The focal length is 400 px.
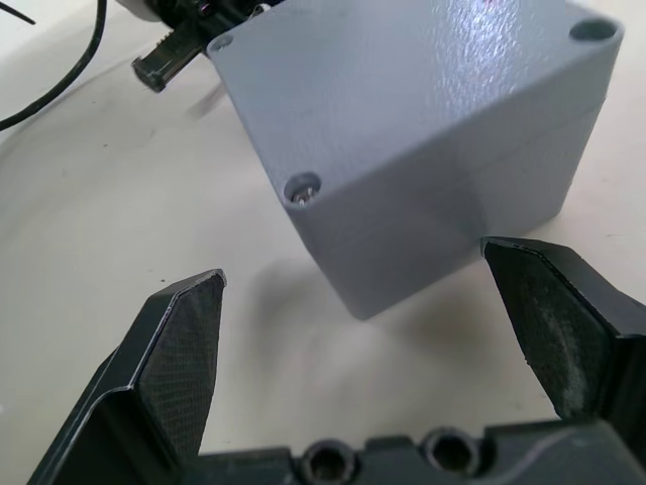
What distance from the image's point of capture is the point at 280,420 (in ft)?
0.358

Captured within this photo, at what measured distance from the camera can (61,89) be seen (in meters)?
0.255

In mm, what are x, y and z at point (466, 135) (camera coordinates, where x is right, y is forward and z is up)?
(29, 78, 21)

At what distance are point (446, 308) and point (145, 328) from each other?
3.14 inches

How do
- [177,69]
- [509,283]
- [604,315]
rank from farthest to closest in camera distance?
[177,69]
[509,283]
[604,315]

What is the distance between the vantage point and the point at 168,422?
67 millimetres

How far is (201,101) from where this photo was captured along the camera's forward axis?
0.700 feet

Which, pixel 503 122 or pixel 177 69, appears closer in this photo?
pixel 503 122

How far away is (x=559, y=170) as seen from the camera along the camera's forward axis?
3.96 inches

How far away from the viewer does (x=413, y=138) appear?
7.5 cm

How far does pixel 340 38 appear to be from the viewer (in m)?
0.102

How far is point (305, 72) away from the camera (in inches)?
3.85

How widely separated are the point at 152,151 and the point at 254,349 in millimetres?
129

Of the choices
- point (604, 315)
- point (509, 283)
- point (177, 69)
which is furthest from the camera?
point (177, 69)

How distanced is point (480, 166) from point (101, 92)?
0.246 meters

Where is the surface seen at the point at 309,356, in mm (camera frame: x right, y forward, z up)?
(-3, 117, -34)

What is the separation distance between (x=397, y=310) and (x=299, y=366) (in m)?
0.033

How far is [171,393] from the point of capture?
0.070m

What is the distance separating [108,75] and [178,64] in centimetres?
10.1

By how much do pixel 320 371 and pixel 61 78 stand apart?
0.278 m

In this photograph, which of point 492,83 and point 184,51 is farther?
point 184,51

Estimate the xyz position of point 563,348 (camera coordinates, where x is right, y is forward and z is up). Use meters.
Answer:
(0.044, 0.071, -0.019)

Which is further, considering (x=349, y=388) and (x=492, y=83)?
(x=349, y=388)
